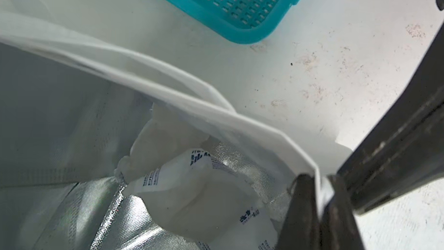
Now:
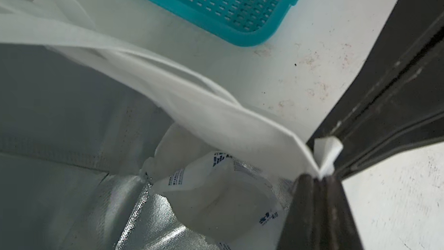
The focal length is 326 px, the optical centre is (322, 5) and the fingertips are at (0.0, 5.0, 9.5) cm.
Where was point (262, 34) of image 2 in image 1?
[260, 32]
